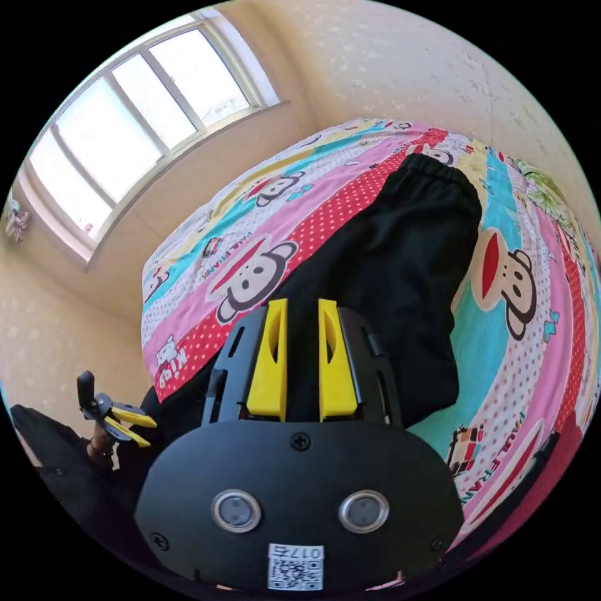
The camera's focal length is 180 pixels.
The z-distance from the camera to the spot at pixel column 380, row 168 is 18.6 inches.
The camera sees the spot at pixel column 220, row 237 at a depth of 23.1 inches.
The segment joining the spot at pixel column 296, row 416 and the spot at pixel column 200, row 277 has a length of 19.6 inches.
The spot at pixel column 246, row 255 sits 18.9 inches from the camera.
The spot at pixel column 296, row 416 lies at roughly 9.1 inches from the camera.
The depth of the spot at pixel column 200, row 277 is 20.2 inches.
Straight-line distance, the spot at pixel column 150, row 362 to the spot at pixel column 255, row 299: 15.9 inches.
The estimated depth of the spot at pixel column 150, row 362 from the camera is 15.8 inches.
